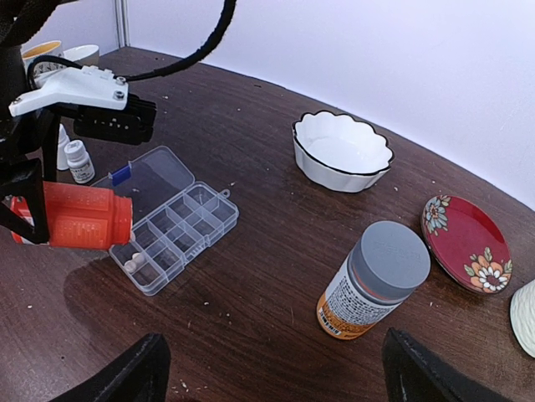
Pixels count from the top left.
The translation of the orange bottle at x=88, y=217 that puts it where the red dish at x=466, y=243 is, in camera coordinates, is 40.2 cm to the right, 4.5 cm down and 12.7 cm forward.
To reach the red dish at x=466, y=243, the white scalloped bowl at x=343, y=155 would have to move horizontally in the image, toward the right.
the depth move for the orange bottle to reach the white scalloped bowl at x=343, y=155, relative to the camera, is farther
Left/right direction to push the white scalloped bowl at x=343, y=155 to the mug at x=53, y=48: left.
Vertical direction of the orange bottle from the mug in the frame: down
